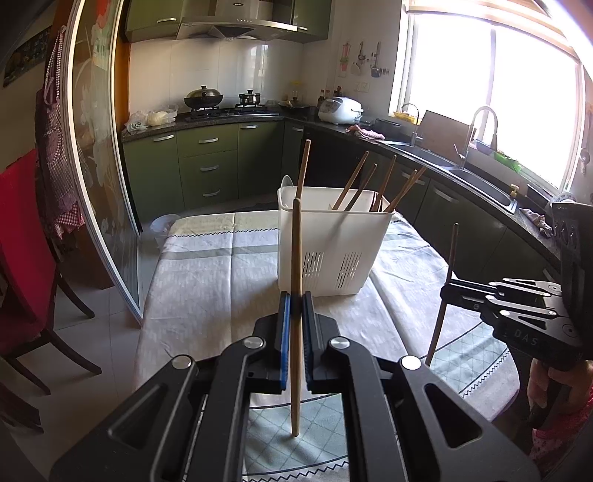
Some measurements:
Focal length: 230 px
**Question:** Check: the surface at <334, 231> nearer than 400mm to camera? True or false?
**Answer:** true

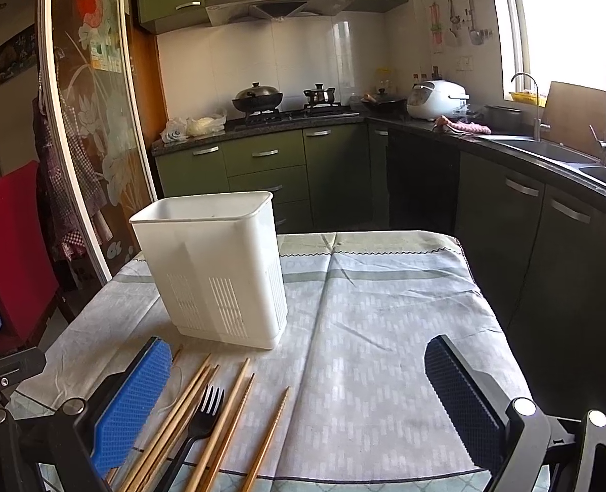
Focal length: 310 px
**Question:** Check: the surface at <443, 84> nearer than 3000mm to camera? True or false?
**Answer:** true

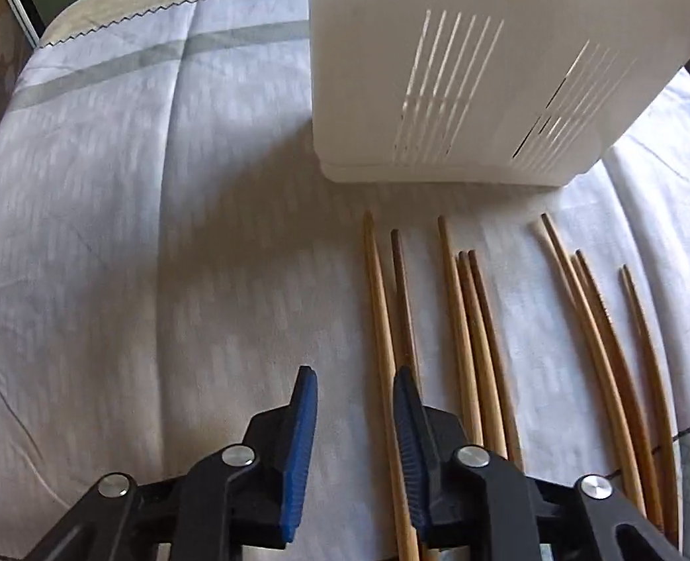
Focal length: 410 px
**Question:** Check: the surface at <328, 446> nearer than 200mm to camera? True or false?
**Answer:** true

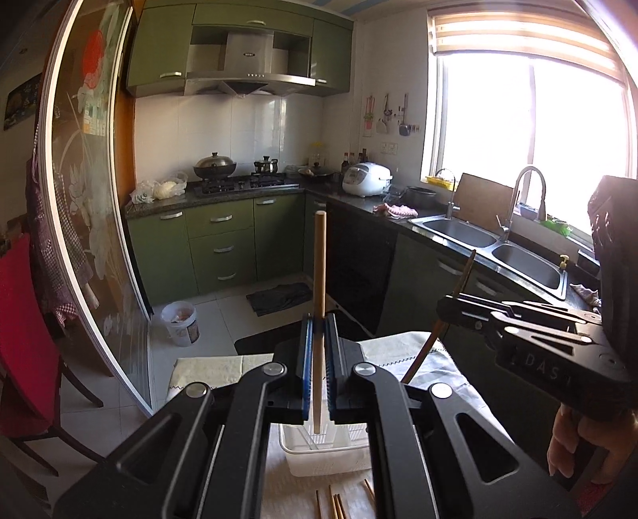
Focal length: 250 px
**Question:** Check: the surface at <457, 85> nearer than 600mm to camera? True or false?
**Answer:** false

